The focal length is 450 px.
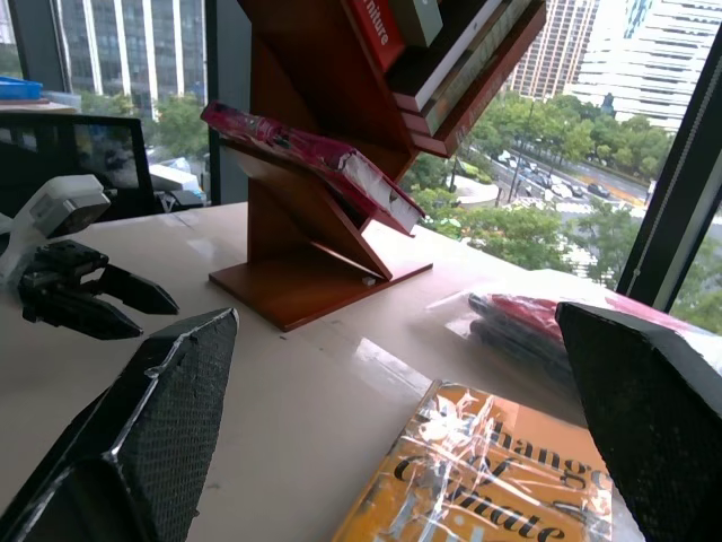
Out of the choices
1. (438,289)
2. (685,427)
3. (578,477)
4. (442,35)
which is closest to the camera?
(685,427)

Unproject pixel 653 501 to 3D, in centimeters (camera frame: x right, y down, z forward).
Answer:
(4.7, 3.6, 6.9)

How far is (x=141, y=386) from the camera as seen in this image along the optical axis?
0.065 meters

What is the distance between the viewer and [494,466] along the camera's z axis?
0.292 metres

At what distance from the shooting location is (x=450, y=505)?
26.2 cm

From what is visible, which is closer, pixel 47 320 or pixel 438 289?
pixel 47 320

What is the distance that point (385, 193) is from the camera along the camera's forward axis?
0.437 meters

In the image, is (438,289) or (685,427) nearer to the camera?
(685,427)

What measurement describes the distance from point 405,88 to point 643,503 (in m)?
0.461

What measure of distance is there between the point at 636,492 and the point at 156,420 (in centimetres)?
7.7

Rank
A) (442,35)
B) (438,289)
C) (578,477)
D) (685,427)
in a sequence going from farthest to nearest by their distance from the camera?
(438,289)
(442,35)
(578,477)
(685,427)

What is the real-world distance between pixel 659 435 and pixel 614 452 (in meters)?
0.013

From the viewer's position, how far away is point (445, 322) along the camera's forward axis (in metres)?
0.529

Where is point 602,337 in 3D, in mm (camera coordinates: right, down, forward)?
(47, 13, 84)

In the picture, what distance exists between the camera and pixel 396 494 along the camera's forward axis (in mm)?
268

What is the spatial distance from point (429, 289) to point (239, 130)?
1.034ft

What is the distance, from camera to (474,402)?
1.175 ft

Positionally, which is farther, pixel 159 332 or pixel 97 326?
pixel 97 326

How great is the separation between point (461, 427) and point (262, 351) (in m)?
0.212

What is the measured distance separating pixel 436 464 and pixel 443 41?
1.348 feet

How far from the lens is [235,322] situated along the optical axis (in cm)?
10.3

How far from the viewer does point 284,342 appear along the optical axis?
464 mm

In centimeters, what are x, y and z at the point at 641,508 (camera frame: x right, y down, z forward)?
(4.6, 3.8, 7.1)
